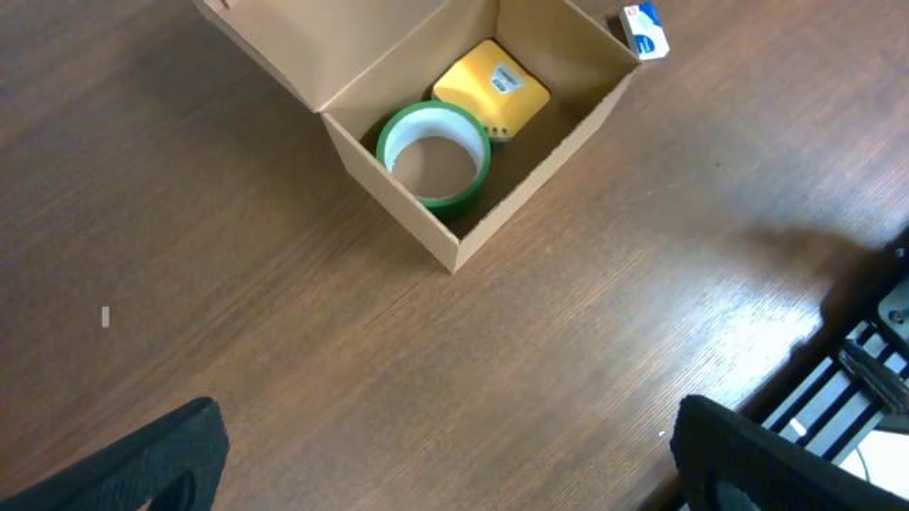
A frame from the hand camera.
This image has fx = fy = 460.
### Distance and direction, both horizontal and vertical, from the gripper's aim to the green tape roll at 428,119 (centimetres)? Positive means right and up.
[-2.4, 0.4]

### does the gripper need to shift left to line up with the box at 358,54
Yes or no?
yes

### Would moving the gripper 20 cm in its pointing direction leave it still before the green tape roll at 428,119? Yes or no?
yes

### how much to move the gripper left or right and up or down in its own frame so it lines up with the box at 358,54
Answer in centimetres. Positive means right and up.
[-6.9, 5.7]

